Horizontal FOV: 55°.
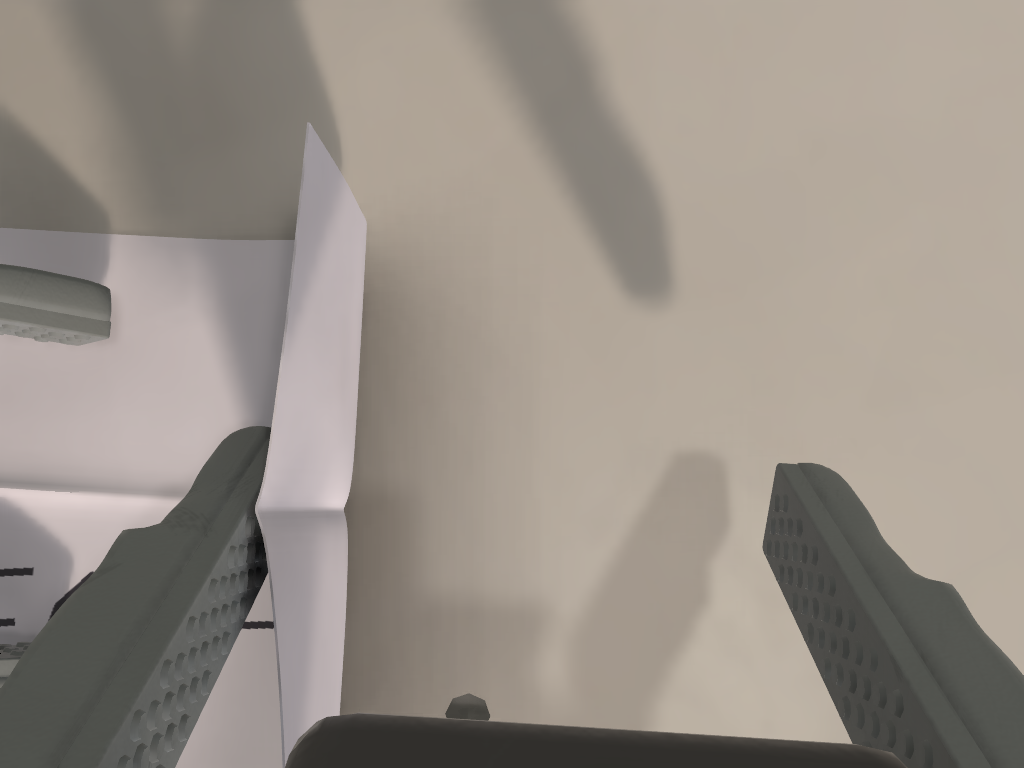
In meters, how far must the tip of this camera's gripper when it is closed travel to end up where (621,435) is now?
0.05

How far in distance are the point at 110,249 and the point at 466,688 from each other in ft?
0.39

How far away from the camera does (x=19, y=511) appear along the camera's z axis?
7.91 inches

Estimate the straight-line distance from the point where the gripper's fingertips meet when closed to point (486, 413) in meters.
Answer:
0.04

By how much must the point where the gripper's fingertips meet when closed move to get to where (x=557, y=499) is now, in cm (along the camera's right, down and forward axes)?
(0.6, 0.6, 3.8)

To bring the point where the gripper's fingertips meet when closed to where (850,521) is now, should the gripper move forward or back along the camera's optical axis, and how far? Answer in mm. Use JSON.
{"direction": "back", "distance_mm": 23}

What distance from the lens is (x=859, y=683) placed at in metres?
0.12

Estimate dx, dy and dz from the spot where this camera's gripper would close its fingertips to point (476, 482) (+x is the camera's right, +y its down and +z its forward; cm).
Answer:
(-1.1, 0.3, 3.8)

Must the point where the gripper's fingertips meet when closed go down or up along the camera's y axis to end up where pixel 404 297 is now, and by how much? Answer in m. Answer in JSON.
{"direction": "up", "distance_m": 0.037}

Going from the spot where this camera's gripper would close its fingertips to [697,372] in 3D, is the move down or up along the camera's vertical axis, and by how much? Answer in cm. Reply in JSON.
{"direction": "up", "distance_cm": 2.1}

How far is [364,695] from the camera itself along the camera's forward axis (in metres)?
0.20

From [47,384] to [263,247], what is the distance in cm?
5.4

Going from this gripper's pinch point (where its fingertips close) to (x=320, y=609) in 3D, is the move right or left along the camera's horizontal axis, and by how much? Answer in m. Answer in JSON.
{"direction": "left", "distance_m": 0.035}

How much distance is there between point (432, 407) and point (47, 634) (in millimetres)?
110

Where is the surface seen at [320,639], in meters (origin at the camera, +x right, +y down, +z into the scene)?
(-0.031, 0.041, 0.157)

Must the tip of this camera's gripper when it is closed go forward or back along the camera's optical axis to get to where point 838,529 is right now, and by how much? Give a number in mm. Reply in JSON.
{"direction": "back", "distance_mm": 25}

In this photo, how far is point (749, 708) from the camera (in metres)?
0.20

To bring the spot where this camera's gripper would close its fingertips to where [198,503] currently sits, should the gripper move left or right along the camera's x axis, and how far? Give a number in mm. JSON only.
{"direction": "left", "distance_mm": 47}

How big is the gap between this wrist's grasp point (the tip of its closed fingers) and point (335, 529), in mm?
36

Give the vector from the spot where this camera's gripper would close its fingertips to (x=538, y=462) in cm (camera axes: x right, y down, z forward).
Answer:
(0.2, -0.2, 3.9)
